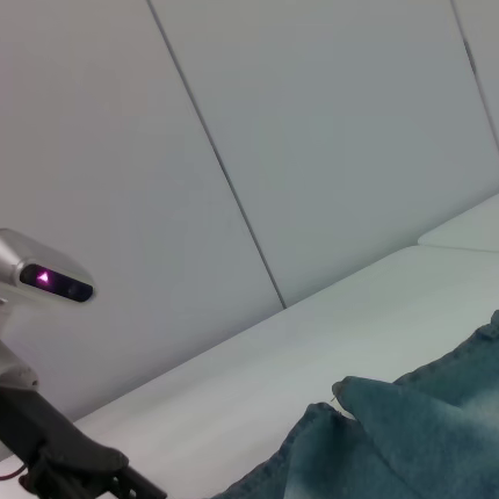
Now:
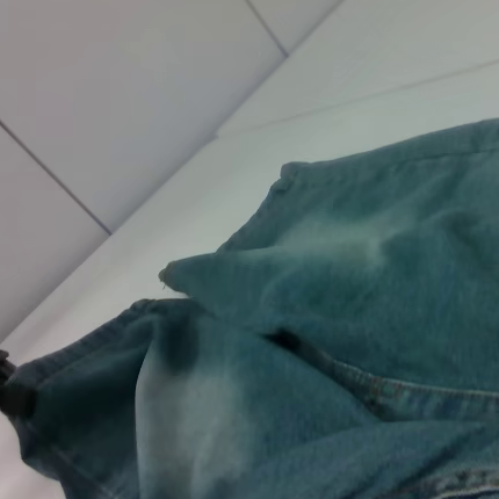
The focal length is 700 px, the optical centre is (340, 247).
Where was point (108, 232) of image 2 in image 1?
[283, 305]
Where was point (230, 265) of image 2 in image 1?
[420, 414]
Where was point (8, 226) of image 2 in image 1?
[198, 271]
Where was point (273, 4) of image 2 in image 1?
out of view
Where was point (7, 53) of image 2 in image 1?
[256, 113]
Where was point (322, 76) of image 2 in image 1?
out of view
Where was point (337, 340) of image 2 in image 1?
out of view
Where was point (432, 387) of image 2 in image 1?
out of view
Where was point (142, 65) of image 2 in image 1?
[370, 156]
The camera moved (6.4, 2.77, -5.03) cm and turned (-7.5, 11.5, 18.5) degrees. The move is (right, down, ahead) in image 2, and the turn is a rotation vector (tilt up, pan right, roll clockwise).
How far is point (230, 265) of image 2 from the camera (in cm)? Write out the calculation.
Same point in image 1: (420, 414)
Lens distortion: small
Corrected for the turn = (420, 414) rotated by (7.5, -11.5, -18.5) degrees = (314, 309)
Shift in x = 314 - 230 = 84 px
Pixels from centre = 314 - 340 = -26 px
Depth = (focal length * move right - pixels from centre * move ahead) / shift = (700 * 6.4 - (-26) * (-5.03)) / 84 = (4480 - 130.78) / 84 = 4349.22 / 84 = 51.8 cm
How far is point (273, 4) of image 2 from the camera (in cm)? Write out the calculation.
Same point in image 1: out of view, so can't triangulate
Depth ~ 107.6 cm
